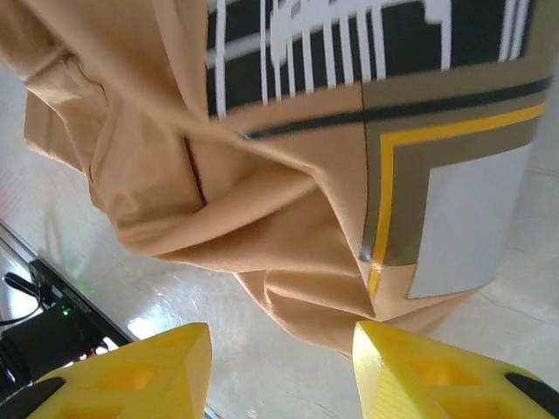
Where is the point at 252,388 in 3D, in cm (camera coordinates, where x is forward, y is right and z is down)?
(23.1, -1.5, 12.0)

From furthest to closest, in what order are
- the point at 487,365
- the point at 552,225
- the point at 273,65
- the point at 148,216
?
the point at 148,216 → the point at 552,225 → the point at 273,65 → the point at 487,365

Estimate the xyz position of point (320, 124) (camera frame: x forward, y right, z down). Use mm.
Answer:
(84, 11, -21)

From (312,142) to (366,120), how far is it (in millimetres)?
14

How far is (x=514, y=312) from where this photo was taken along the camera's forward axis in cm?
12.1

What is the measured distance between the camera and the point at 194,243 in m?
0.148

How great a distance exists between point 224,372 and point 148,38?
21.9 centimetres

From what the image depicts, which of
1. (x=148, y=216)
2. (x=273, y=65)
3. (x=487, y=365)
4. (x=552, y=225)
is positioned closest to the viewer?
(x=487, y=365)

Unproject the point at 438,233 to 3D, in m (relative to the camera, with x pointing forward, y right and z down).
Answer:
(0.091, 0.043, 0.006)

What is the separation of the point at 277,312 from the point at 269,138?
0.097m

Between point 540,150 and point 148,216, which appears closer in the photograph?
point 540,150

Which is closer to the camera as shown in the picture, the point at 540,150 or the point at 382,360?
the point at 382,360

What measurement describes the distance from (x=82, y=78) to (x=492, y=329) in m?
0.210

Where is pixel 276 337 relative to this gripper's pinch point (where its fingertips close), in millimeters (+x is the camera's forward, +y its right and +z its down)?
(107, -1, 39)

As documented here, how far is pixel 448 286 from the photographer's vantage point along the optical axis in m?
0.101

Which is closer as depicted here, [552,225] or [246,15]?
[246,15]

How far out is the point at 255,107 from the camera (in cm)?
8.7

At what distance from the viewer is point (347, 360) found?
0.572 feet

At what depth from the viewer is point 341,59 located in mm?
79

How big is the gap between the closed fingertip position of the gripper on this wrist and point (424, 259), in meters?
0.045

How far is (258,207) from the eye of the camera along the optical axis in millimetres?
131

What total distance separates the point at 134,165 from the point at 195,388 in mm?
113

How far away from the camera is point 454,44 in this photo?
0.069 metres

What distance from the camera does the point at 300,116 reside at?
0.280 ft

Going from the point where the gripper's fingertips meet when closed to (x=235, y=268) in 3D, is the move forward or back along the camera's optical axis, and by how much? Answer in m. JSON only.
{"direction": "forward", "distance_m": 0.058}

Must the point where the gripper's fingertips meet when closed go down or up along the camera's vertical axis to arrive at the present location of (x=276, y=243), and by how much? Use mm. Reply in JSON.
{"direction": "up", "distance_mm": 22}
